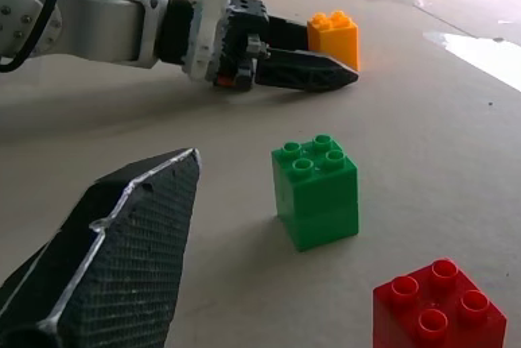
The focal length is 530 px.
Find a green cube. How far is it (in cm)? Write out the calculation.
Location: (315, 181)
Endpoints: (306, 143), (328, 242)
Apparent size = √((328 − 306)² + (242 − 143)²) = 101 px
True size ≈ 4.7 cm
Distance = focal length × true size / apparent size = 530 × 4.7 / 101 = 24.7 cm
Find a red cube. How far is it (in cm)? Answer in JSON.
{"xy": [438, 327], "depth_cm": 15.7}
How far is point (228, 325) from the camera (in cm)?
20.3
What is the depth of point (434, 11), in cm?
53.4
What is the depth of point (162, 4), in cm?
35.2
